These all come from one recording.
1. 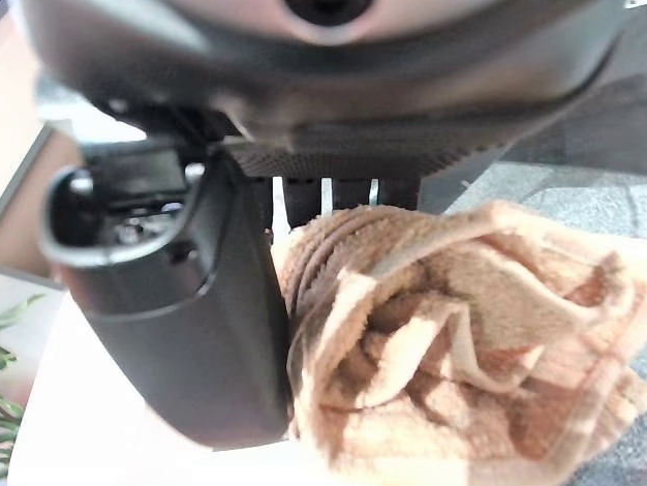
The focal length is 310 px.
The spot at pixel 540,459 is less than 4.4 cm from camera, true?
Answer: nope
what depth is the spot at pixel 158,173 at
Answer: 5.5 cm
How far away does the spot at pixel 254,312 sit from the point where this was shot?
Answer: 6.6 cm
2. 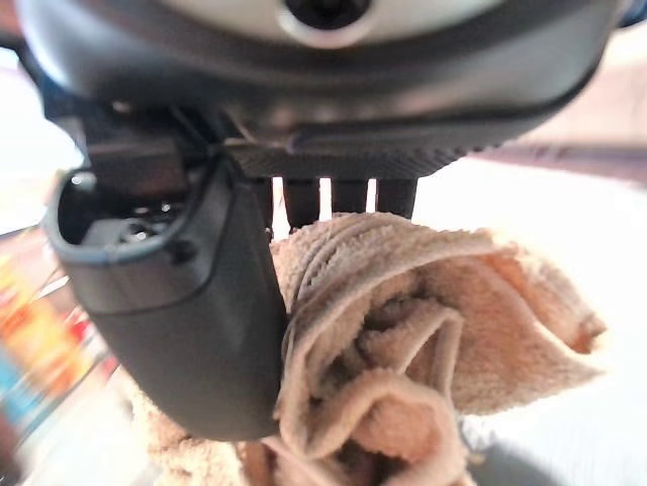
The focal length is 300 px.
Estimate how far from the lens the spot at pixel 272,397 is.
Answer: 7.1 cm
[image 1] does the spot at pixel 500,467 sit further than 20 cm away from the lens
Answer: nope
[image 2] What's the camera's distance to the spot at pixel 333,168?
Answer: 7.9 cm
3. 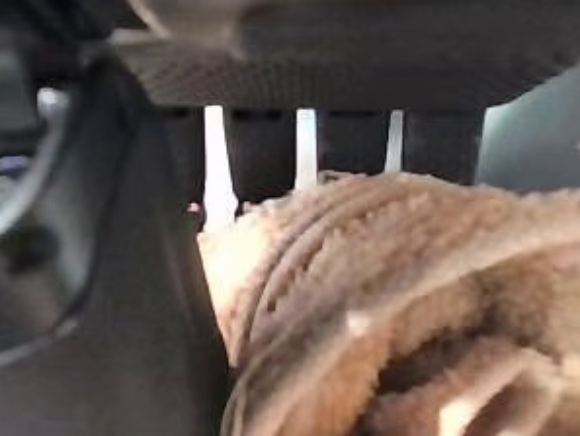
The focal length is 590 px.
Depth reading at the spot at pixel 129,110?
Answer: 5.9 cm
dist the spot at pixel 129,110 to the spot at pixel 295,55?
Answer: 1.8 cm
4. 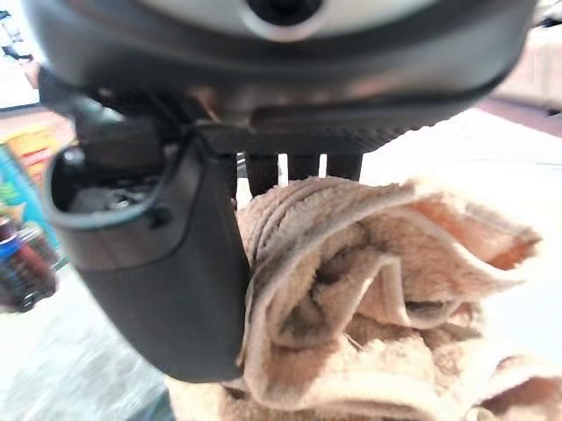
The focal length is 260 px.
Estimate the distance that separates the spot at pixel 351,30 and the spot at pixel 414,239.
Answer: 5.2 cm
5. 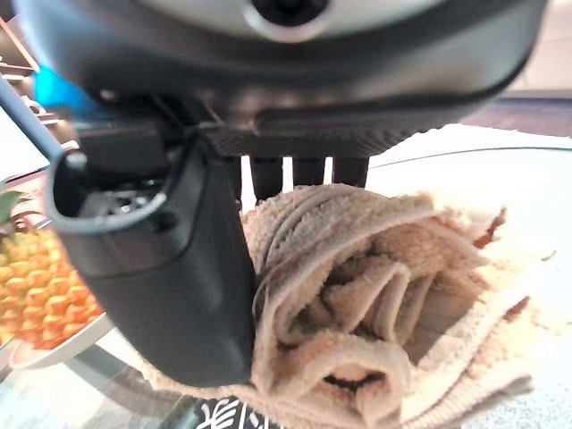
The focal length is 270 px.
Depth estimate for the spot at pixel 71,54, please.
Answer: 4.4 cm
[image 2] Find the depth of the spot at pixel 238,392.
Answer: 6.7 cm
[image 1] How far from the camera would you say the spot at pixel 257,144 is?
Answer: 6.4 cm
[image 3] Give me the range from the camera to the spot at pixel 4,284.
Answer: 4.9 cm
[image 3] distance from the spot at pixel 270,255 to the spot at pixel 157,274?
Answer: 2.8 cm
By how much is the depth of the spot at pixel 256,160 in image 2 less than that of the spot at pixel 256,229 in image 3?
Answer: 2.2 cm
